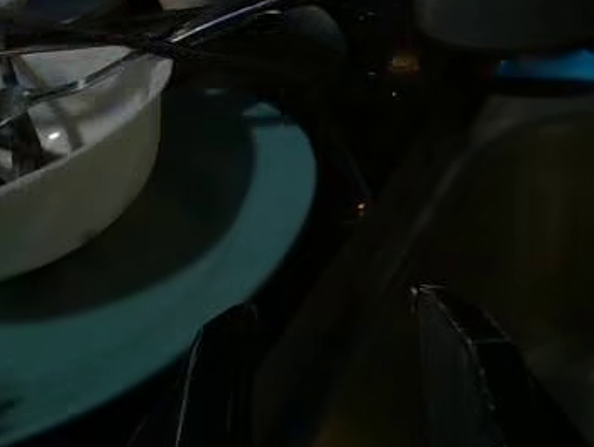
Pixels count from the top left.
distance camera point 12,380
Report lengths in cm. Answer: 21.1
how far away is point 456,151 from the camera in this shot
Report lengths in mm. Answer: 324
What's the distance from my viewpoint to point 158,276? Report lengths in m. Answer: 0.247
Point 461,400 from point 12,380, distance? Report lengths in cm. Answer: 16.8
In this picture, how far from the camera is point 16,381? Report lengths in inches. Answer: 8.3
